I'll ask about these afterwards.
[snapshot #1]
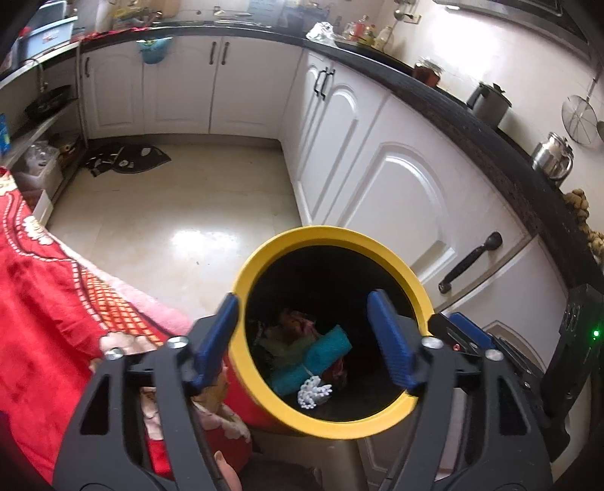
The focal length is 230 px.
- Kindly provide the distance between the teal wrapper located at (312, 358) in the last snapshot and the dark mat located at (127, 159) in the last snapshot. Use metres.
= 1.340
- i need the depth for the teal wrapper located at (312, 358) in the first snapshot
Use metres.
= 0.326
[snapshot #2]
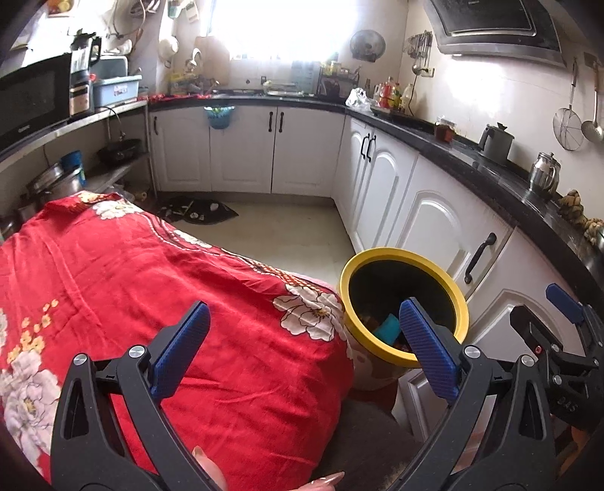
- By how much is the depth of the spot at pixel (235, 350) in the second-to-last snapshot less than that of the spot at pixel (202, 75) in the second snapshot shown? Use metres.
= 1.125
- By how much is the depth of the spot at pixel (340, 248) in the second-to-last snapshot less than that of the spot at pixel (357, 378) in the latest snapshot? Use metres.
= 0.097
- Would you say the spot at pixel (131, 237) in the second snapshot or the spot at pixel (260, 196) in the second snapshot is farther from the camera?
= spot at pixel (260, 196) in the second snapshot
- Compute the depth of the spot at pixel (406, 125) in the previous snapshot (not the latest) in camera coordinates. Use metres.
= 0.360
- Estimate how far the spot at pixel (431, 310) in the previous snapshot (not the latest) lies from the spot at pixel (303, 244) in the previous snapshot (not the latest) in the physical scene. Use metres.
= 0.203
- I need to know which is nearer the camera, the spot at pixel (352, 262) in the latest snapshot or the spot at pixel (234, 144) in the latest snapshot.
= spot at pixel (352, 262) in the latest snapshot
